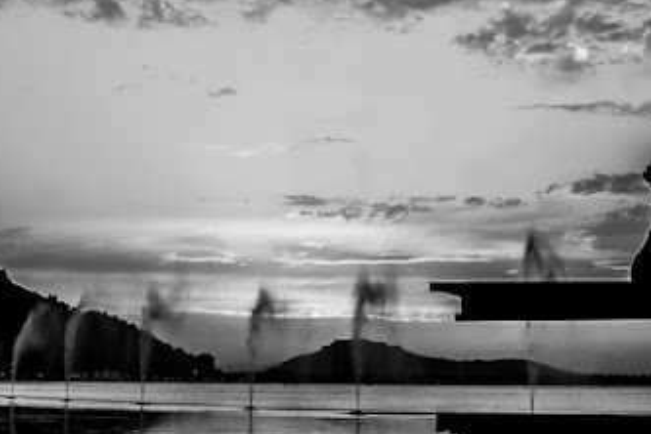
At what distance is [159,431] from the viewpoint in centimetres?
5882

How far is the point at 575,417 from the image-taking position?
524 centimetres

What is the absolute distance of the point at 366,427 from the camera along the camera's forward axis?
70251 millimetres

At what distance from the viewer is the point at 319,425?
7233cm

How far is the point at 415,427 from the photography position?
70.9 m
